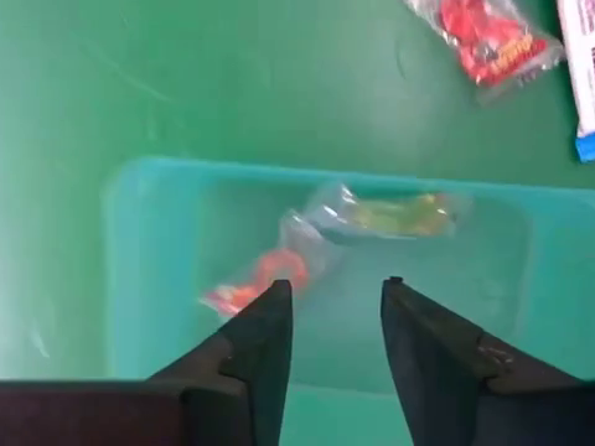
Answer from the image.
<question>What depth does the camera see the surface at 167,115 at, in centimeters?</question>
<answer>The distance from the camera to the surface at 167,115 is 20.3 centimeters.</answer>
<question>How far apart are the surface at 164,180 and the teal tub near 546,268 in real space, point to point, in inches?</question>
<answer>As the crow flies, the surface at 164,180 to the teal tub near 546,268 is 7.8 inches.</answer>
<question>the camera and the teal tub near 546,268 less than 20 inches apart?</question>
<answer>Yes</answer>
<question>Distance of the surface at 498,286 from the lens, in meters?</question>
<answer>The z-distance from the camera to the surface at 498,286 is 0.199 meters.</answer>
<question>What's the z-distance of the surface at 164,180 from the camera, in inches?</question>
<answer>The surface at 164,180 lies at roughly 8.2 inches from the camera.</answer>
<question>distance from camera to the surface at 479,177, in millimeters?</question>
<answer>The camera sees the surface at 479,177 at a depth of 193 millimeters.</answer>
